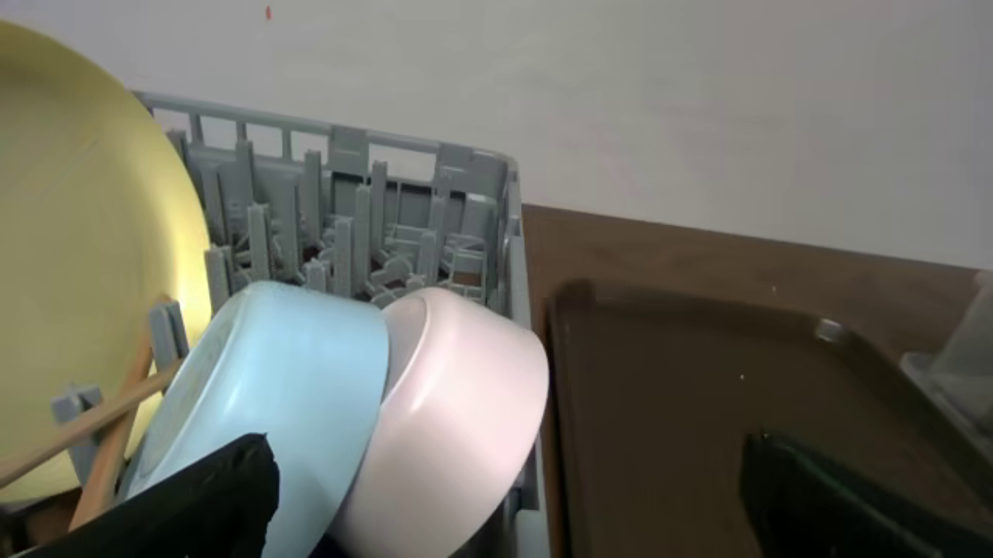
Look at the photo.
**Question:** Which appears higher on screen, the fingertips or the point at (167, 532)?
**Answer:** the fingertips

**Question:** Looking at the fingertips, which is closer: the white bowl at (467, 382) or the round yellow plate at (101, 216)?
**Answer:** white bowl

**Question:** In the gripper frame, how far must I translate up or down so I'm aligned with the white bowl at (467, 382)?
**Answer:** down: 1.4 inches

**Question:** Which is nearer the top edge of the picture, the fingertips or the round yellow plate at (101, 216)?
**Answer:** the round yellow plate at (101, 216)

